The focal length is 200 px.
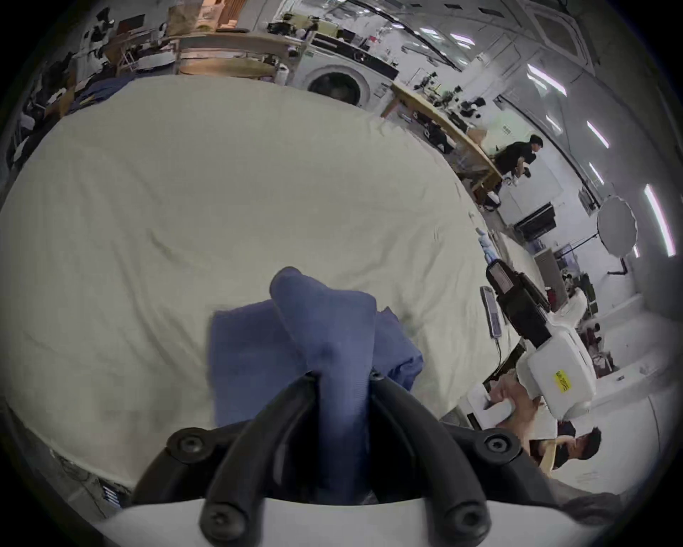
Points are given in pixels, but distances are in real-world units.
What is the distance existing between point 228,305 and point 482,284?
665mm

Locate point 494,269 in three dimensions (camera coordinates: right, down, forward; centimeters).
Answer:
(19.6, -0.7, 21.3)

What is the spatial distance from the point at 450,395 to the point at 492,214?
14.506 feet

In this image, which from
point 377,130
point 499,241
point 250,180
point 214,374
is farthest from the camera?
point 499,241

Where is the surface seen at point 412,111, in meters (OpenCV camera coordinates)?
(1.857, -4.249, 3.979)

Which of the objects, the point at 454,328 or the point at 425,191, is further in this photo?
the point at 425,191

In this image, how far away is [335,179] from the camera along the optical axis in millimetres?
393

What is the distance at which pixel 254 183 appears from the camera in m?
0.29

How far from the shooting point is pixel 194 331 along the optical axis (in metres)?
0.18

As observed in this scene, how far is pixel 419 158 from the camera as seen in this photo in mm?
719

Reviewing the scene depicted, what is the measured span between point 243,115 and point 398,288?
53.8cm

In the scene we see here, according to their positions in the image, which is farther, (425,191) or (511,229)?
(511,229)

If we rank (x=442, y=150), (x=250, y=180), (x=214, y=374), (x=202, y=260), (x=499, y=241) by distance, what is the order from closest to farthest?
1. (x=214, y=374)
2. (x=202, y=260)
3. (x=250, y=180)
4. (x=499, y=241)
5. (x=442, y=150)

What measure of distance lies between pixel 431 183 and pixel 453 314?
1.607 feet

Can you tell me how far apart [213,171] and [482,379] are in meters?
0.71

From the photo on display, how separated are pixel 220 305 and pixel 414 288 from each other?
32.3 centimetres

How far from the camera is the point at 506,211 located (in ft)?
11.23

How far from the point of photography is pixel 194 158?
255 millimetres

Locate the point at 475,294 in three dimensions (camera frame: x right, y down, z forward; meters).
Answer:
(0.377, 0.057, 0.489)

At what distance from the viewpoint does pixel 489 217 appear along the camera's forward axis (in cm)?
313.5

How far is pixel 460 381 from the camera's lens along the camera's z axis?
1.093 ft

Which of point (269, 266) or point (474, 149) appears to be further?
point (474, 149)

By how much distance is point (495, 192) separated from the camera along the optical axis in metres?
3.03
